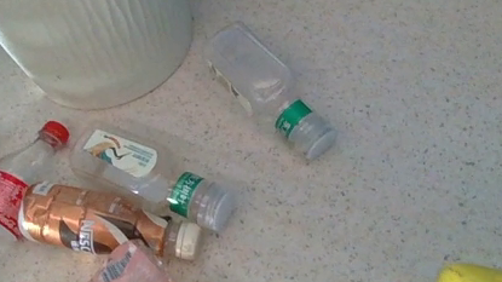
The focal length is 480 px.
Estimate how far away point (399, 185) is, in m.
0.44
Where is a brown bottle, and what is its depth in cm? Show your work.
Position in the image: (84, 220)
Opposite edges: (21, 210), (200, 239)
Size in pixels = √((200 − 21)² + (239 − 210)²) = 181 px
Real size ≈ 16.3 cm
Distance from the camera = focal length × real size ÷ size in pixels = 480 × 16.3 ÷ 181 = 43.2 cm
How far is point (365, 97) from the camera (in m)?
0.50
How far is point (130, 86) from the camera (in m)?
0.54
